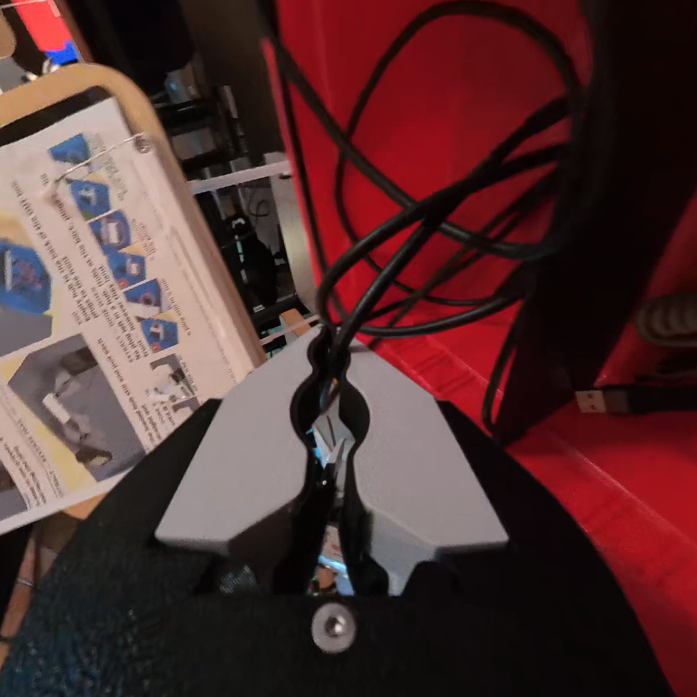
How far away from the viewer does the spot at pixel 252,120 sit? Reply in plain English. 47.0 centimetres or so.
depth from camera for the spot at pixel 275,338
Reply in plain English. About 112.7 centimetres.
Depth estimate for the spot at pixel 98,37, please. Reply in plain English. I'd estimate 119.2 centimetres.
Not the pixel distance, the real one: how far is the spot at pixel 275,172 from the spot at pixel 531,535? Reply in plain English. ~37.3 centimetres
